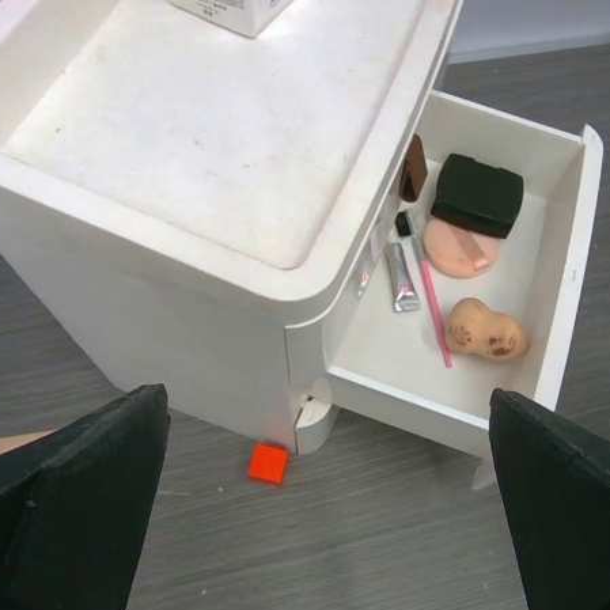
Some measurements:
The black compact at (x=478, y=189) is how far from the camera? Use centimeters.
~44.7 cm
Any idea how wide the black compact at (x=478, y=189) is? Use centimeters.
~6.4 cm
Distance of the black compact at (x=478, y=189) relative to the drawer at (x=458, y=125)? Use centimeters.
~5.2 cm
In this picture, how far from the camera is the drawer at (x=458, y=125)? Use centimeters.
~44.9 cm
